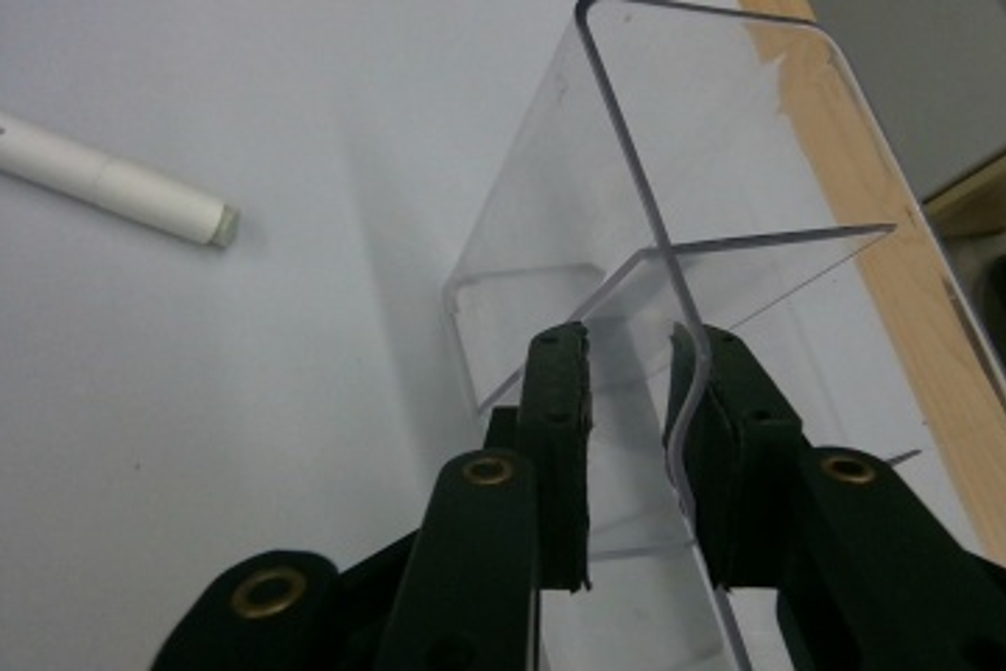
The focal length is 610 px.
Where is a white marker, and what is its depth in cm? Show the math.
Position in the image: (48, 160)
Endpoints: (98, 205), (116, 158)
Size in pixels = √((116 - 98)² + (205 - 158)²) = 50 px
Physical size ≈ 1.2 cm
Distance from the camera = focal length · physical size / size in pixels = 610 · 1.2 / 50 = 14.6 cm
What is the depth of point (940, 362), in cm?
30.9
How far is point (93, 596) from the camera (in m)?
0.121
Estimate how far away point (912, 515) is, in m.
0.062
